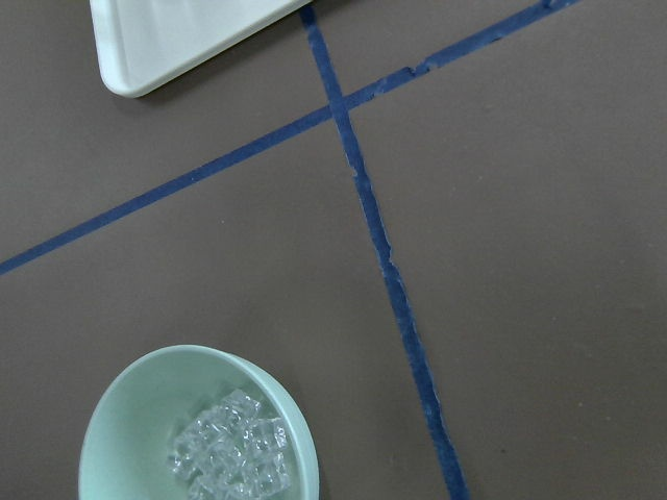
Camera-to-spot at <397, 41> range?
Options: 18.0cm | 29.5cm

29.5cm

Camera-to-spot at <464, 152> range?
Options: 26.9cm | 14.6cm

26.9cm

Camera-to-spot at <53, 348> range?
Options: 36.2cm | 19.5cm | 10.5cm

36.2cm

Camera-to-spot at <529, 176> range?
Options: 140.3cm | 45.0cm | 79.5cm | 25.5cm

25.5cm

